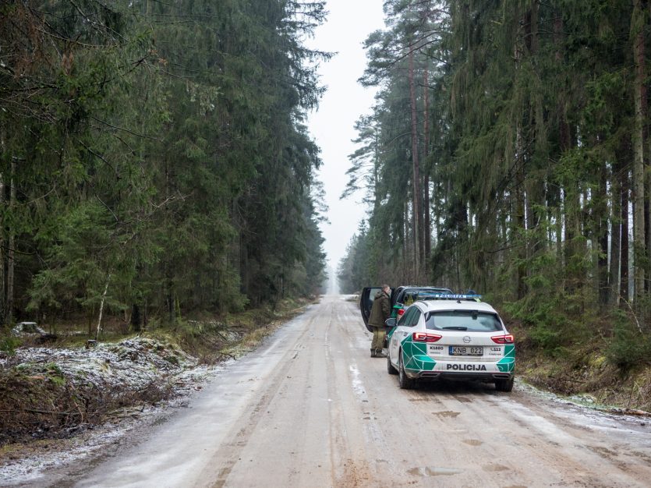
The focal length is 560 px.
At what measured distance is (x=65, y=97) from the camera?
7006 mm

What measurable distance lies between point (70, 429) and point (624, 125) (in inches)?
544

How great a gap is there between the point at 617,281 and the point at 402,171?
26.7 meters

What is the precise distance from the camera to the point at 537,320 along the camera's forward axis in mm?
13128

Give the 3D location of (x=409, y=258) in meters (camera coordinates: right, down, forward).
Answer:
(8.29, 1.42, 55.35)

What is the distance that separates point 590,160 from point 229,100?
12.6 meters

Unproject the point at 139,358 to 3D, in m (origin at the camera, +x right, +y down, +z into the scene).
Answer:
(-4.18, 2.58, 12.82)

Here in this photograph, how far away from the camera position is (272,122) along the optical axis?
3018 cm

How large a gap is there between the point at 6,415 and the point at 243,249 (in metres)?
24.0

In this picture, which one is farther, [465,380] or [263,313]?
[263,313]

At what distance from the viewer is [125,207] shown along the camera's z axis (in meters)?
9.05

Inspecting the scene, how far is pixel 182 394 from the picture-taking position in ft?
33.7

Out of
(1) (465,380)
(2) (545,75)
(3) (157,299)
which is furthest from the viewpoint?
(3) (157,299)

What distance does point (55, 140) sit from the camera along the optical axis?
278 inches

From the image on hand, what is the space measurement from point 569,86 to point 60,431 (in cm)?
1456

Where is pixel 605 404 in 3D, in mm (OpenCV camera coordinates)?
(4545, 2614, 9080)

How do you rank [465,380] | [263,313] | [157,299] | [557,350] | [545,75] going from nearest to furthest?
[465,380] < [557,350] < [545,75] < [157,299] < [263,313]

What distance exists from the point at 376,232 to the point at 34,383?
4188cm

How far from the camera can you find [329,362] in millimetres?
14282

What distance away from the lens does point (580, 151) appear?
44.8 ft

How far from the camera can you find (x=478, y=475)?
17.4 feet

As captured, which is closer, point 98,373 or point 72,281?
point 98,373
